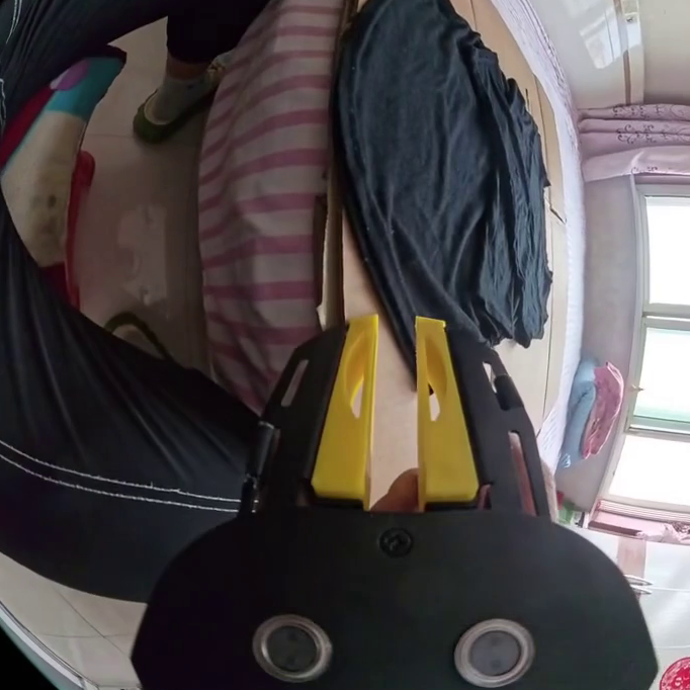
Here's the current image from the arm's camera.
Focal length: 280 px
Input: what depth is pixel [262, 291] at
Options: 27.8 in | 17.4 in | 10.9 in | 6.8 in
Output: 10.9 in
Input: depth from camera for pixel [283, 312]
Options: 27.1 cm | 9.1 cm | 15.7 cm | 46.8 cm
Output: 27.1 cm
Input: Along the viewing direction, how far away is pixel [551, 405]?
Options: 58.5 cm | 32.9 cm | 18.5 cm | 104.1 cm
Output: 104.1 cm
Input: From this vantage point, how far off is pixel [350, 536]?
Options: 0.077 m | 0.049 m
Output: 0.049 m
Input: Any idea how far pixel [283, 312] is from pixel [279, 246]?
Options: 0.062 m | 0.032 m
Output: 0.062 m
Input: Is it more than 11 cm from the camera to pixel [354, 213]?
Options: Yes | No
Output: Yes
